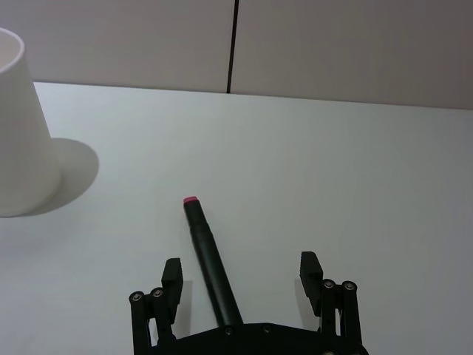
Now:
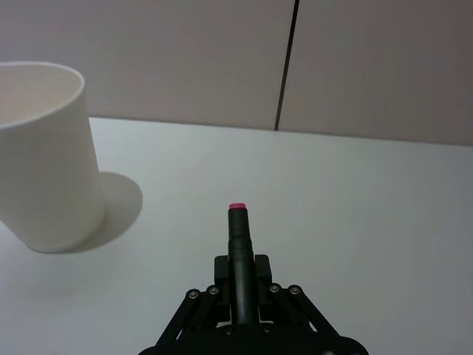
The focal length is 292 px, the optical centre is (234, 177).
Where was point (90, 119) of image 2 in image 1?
[37, 84]
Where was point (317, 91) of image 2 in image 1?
[265, 55]
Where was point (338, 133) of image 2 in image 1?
[287, 96]
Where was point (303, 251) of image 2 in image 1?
[250, 205]
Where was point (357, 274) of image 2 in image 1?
[296, 221]
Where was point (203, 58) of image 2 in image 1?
[151, 20]
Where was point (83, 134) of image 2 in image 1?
[29, 99]
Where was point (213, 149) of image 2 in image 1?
[167, 114]
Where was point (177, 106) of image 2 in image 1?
[128, 70]
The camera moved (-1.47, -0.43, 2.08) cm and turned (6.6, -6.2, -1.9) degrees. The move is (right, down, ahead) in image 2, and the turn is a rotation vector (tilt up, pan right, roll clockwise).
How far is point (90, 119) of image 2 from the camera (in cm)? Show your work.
In image 1: (37, 84)
Lens distortion: small
Corrected for the turn = (37, 84) rotated by (-6.6, 6.2, 1.9) degrees = (87, 119)
Shift in x = 87 - 90 = -3 px, too small to triangulate
Depth by eye ~ 35.1 cm
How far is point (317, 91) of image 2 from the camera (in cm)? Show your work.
In image 1: (265, 55)
Lens distortion: small
Corrected for the turn = (265, 55) rotated by (-6.6, 6.2, 1.9) degrees = (299, 93)
Shift in x = 299 - 317 = -18 px
Pixels from centre = 299 - 234 = 65 px
Depth = (focal length * move right - pixels from centre * move ahead) / shift = (292 * (-1.47) - 65 * 2.08) / (-18) = (-429.24 - 135.2) / (-18) = -564.44 / (-18) = 31.4 cm
